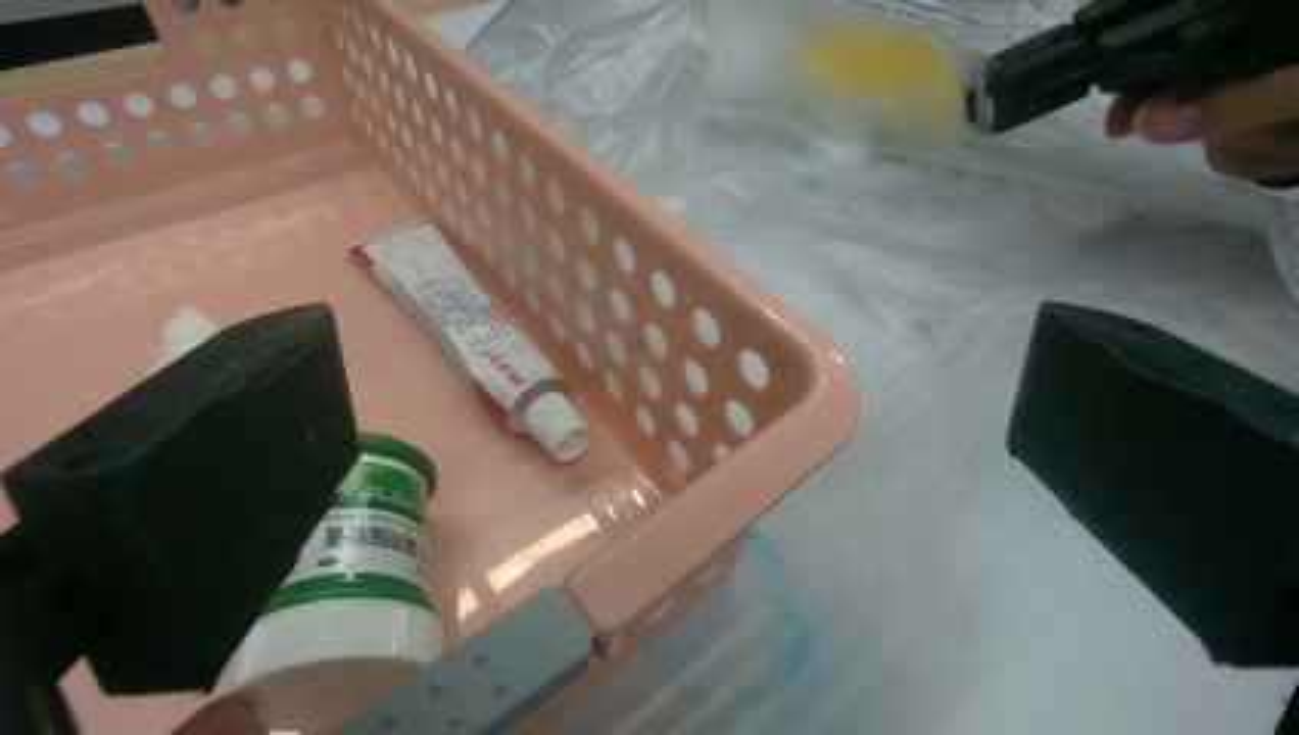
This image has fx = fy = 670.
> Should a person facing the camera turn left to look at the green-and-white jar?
No.
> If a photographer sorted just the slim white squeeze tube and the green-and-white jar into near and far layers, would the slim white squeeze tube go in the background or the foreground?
The background.
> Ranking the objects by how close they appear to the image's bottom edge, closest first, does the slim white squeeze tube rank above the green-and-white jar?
No.
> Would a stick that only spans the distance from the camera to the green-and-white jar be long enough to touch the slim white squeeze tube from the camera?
No.
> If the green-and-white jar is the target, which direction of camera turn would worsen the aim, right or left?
Right.
